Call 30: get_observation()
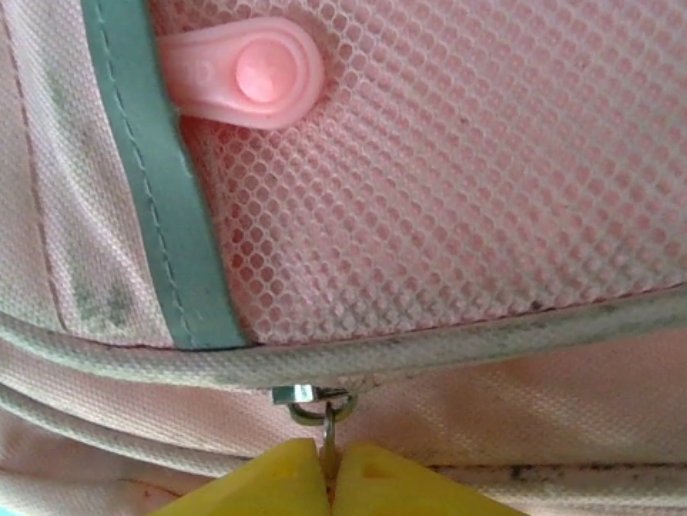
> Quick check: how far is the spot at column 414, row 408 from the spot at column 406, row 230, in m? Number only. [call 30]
0.032
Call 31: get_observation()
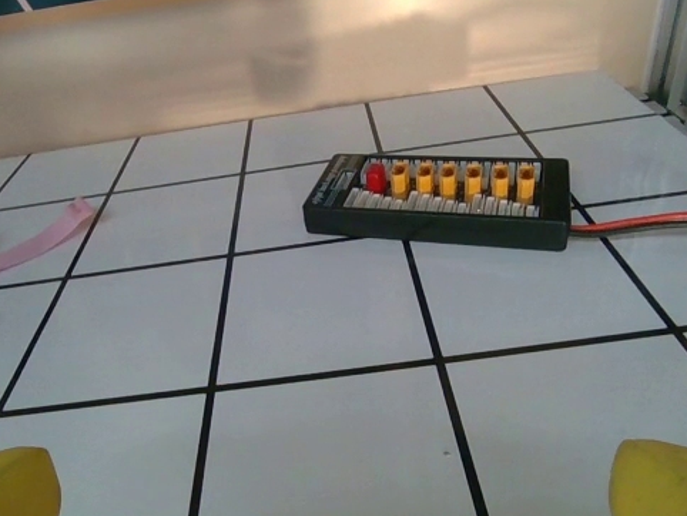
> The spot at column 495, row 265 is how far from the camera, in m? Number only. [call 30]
0.078
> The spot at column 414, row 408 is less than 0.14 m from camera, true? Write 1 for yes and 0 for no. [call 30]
1
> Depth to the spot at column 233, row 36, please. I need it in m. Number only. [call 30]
0.076
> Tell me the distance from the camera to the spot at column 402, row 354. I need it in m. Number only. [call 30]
0.080
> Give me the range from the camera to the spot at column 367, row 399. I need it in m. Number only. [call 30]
0.093
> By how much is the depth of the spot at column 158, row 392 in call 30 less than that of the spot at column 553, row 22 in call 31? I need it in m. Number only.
0.353
